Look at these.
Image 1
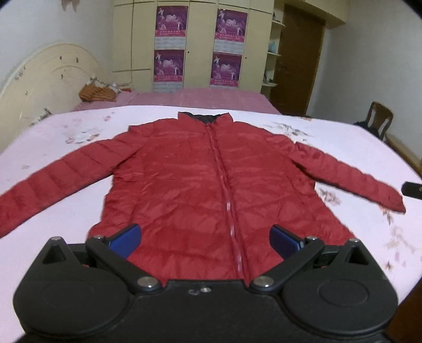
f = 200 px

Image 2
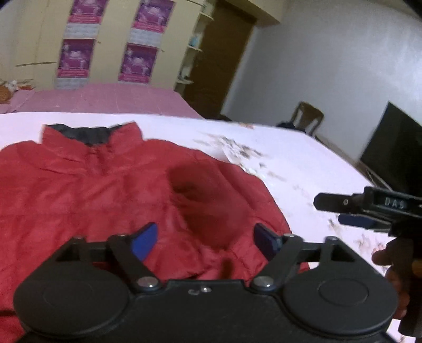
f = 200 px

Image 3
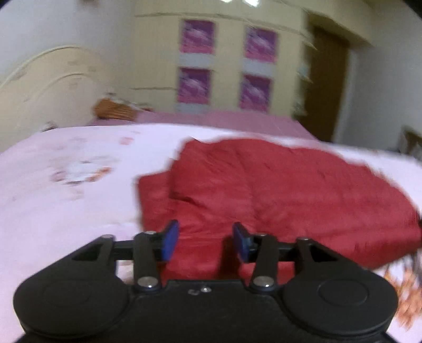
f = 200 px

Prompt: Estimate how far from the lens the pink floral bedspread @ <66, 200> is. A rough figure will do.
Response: 0.2 metres

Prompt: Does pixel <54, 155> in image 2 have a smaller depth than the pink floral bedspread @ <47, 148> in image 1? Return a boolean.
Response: true

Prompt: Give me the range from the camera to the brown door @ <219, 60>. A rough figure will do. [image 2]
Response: 2.8 metres

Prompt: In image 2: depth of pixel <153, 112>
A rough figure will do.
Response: 1.3 metres

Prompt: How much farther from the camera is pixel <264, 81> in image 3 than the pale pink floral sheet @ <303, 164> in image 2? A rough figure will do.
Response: 1.6 metres

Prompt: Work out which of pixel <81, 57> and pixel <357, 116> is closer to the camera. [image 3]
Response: pixel <81, 57>

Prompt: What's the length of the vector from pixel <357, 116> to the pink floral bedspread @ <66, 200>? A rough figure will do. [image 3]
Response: 3.6 metres

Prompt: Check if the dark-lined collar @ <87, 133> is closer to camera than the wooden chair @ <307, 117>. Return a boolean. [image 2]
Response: true

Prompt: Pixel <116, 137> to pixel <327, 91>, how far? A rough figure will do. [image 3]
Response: 3.3 metres

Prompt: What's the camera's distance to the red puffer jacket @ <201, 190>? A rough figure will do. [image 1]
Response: 0.4 metres

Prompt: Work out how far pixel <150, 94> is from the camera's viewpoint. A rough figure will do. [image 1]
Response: 1.9 metres

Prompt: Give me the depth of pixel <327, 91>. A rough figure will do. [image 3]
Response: 2.5 metres

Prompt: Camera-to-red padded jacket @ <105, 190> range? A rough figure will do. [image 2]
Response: 0.2 metres

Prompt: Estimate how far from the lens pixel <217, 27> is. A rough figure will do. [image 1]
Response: 1.9 metres

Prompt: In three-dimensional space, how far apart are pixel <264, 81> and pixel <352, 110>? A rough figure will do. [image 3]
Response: 1.8 metres

